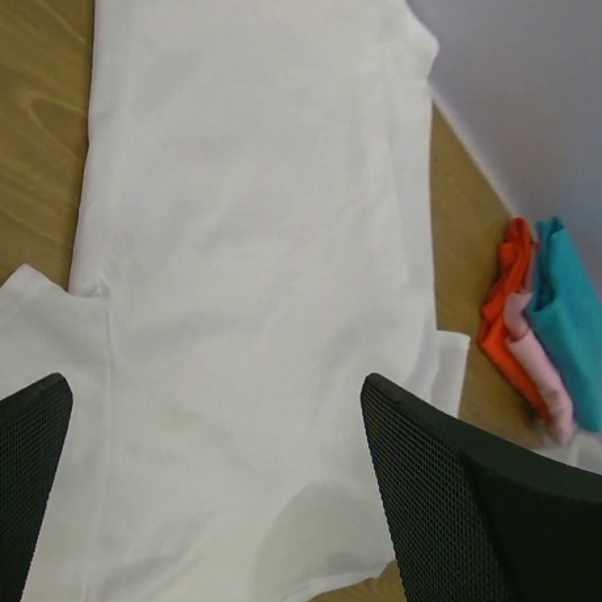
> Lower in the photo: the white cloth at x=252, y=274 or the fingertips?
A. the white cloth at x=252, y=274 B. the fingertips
B.
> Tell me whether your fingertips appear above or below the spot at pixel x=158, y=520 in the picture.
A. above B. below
A.
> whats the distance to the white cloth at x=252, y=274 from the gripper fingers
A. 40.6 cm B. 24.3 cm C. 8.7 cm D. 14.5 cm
B.
